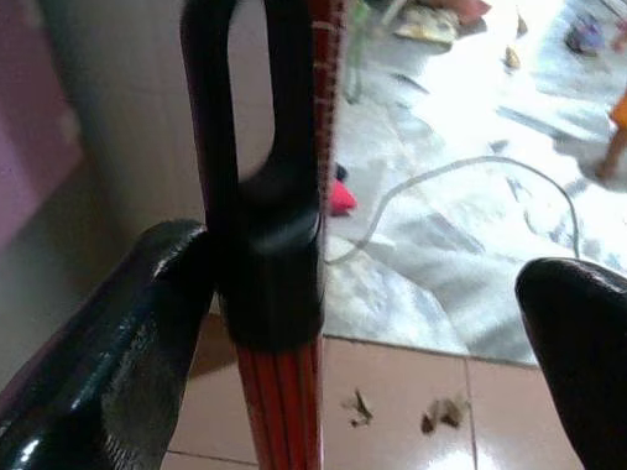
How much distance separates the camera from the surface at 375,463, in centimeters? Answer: 87.5
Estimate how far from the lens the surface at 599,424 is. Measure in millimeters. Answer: 74
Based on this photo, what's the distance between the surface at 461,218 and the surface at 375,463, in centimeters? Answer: 74.0
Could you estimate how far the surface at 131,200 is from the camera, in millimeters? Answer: 919
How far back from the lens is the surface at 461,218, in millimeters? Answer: 1381
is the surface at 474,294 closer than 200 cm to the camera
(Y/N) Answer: Y
